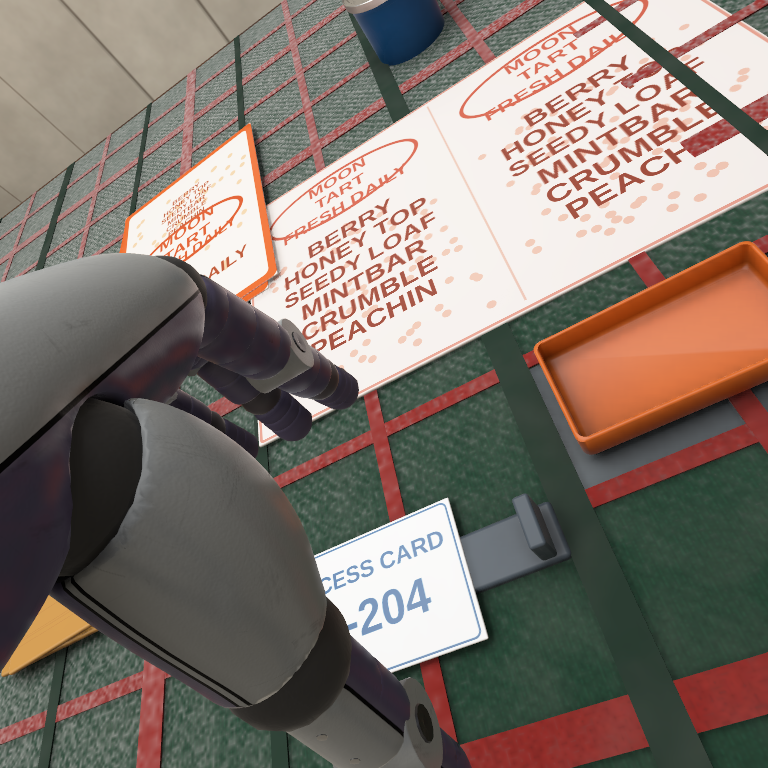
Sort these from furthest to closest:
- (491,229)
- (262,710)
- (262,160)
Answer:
(262,160)
(491,229)
(262,710)

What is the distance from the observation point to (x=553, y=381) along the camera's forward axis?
1.188 feet

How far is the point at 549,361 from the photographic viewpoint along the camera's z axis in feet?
1.285

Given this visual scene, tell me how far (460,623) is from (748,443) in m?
0.187

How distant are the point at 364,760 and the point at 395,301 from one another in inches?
16.41

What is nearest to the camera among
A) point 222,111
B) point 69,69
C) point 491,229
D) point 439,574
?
point 439,574

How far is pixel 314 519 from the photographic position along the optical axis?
0.435 m

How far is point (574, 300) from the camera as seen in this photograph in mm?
417

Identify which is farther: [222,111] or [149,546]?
[222,111]

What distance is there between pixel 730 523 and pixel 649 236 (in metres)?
0.207

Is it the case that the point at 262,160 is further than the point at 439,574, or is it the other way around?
the point at 262,160

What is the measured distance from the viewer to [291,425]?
0.219 meters

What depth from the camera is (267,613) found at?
3.46 inches

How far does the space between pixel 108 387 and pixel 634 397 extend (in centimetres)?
32.8

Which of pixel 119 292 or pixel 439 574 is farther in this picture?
pixel 439 574

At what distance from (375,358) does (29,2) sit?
5.746 ft

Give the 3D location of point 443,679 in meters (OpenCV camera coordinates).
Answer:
(0.034, 0.168, 0.330)

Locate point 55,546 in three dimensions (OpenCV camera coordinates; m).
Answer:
(-0.037, 0.018, 0.066)

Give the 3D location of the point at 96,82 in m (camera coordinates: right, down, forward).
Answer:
(-0.858, -0.900, 1.737)

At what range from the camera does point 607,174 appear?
0.458 metres

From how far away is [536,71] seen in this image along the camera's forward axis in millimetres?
572

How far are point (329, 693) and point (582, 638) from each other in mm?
250

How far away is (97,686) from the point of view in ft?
1.505
